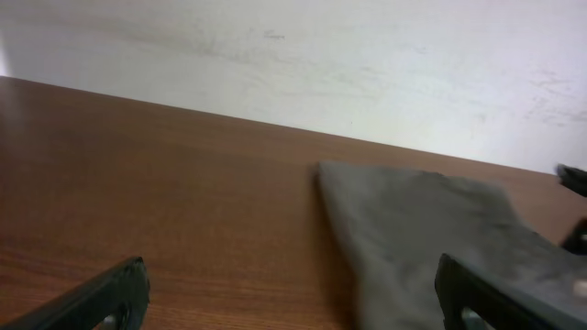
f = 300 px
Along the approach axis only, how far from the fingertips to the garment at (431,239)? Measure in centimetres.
23.2
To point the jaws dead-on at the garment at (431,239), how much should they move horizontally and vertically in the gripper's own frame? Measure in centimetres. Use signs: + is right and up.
[17.8, -18.3]
